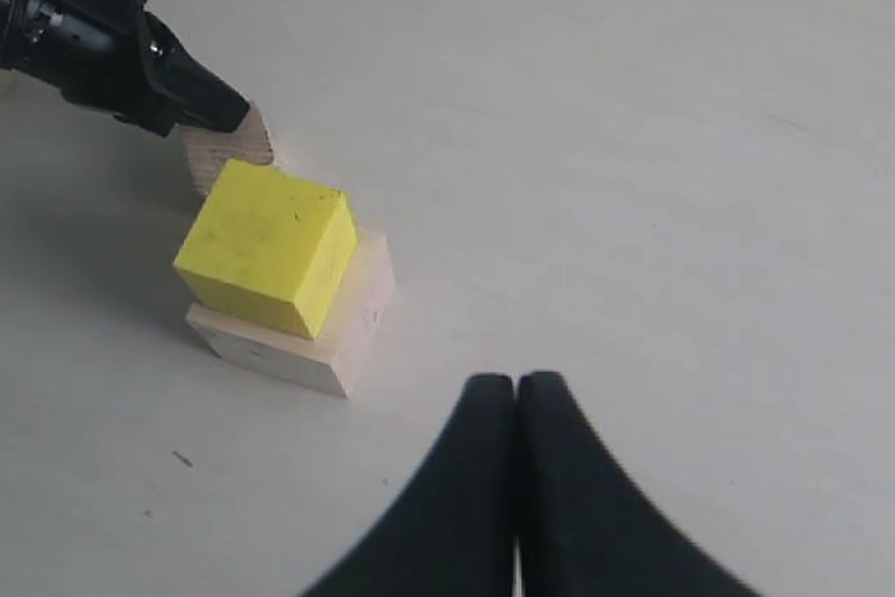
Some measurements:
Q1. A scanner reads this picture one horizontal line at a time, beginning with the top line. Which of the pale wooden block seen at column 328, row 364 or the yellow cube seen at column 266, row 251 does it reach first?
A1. The yellow cube

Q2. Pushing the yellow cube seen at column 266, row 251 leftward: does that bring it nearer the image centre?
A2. No

